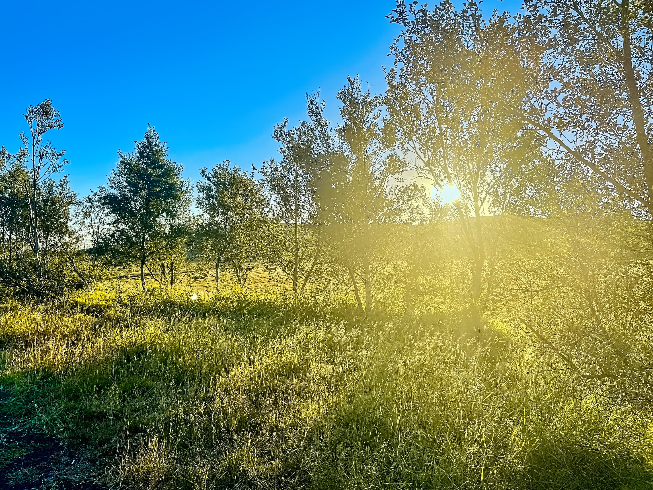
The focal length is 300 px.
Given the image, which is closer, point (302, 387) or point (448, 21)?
point (448, 21)

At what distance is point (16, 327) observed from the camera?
7.14 m

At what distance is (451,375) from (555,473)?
1.55 meters

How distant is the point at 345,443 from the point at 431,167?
6460mm

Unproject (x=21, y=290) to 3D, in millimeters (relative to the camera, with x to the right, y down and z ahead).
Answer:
(-11679, 1727, 11312)

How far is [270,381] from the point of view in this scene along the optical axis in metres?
4.62

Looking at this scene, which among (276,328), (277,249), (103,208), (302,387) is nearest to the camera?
(302,387)

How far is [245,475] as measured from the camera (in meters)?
2.77

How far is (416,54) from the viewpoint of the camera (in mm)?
4074

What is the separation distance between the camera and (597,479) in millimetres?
2500

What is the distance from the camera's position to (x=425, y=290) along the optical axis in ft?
29.2

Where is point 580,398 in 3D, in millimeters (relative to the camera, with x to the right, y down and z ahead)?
(2551, 1545, 2965)

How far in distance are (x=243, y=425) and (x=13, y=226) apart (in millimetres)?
24572

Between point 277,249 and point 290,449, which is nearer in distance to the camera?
point 290,449

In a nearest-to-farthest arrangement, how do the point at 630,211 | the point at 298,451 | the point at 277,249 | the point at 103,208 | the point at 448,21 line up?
the point at 630,211, the point at 298,451, the point at 448,21, the point at 277,249, the point at 103,208

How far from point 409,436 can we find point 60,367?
19.4ft

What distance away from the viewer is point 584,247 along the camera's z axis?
272 centimetres

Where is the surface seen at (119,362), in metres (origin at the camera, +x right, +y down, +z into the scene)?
(-3.88, 2.20, 5.52)

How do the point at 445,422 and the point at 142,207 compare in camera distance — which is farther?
the point at 142,207

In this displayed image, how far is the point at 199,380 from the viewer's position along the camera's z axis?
4887 mm

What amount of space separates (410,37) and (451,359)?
470cm

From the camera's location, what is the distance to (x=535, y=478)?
266 cm

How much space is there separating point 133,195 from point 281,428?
1787 centimetres
